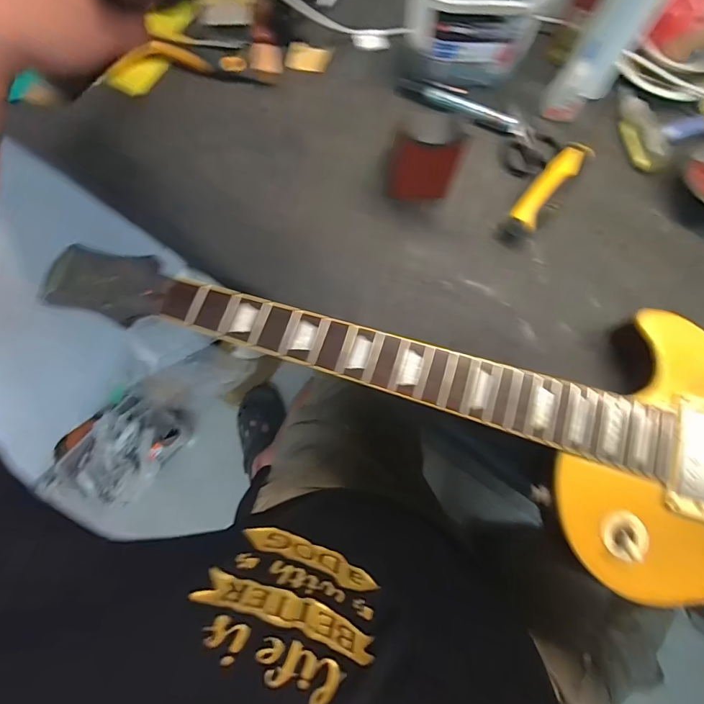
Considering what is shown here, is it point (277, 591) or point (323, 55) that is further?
point (323, 55)

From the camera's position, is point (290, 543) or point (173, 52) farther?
point (173, 52)

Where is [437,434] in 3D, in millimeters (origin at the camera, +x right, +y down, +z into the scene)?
(229, 216, 1062)

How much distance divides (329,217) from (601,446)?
1.095ft

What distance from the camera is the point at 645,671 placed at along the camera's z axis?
19.42 inches

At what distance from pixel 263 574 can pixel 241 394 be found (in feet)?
2.845

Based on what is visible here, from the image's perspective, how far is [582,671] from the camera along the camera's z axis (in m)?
0.466

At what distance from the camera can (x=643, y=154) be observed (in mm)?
427

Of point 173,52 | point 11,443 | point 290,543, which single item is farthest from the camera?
point 11,443

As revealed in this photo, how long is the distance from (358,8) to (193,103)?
0.264 m

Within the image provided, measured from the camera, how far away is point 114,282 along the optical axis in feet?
1.391

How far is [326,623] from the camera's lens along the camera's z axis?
227 millimetres

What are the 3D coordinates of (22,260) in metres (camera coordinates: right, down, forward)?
(-0.609, -0.172, 0.766)

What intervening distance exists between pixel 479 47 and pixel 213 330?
0.403m

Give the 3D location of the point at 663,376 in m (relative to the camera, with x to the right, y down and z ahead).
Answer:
(0.267, 0.021, 0.330)

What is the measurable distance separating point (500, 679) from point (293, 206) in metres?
0.538

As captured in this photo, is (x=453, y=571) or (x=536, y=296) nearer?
(x=536, y=296)

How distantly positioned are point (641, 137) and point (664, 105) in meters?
0.060

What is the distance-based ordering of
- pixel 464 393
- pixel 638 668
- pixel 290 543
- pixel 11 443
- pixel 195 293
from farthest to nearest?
pixel 11 443
pixel 638 668
pixel 195 293
pixel 464 393
pixel 290 543

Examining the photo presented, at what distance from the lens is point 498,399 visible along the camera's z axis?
33.2 centimetres

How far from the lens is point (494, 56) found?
16.07 inches

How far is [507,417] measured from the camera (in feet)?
1.075

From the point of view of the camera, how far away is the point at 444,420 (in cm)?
105.3
